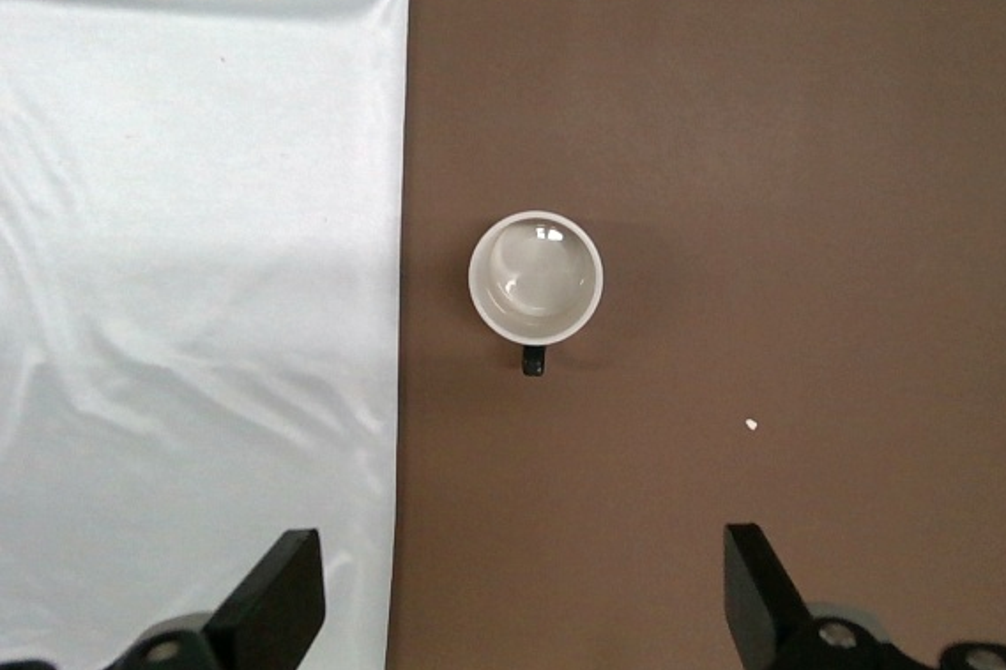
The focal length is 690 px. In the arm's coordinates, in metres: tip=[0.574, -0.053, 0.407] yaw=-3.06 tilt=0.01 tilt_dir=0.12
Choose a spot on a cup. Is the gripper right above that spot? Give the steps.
Cup: pixel (536, 276)
Where the gripper would land: (559, 302)
Error right in the image ≈ -0.018 m
Error up in the image ≈ 0.023 m
Image right, in the arm's axes = (cos(yaw), sin(yaw)) = (cos(-3.06), sin(-3.06)) = (-0.997, -0.082)
Image up, in the arm's axes = (-sin(yaw), cos(yaw)) = (0.082, -0.997)
Move = error right * image right + error up * image up = -0.018 * (-0.997, -0.082) + 0.023 * (0.082, -0.997) = (0.020, -0.021) m
Goal = tip + move = (0.574, -0.053) + (0.020, -0.021) = (0.594, -0.074) m
Distance to move = sqrt(0.020^2 + (-0.021)^2) = 0.029 m
Lined up (within 0.02 m)? 0.029 >= 0.02, so no
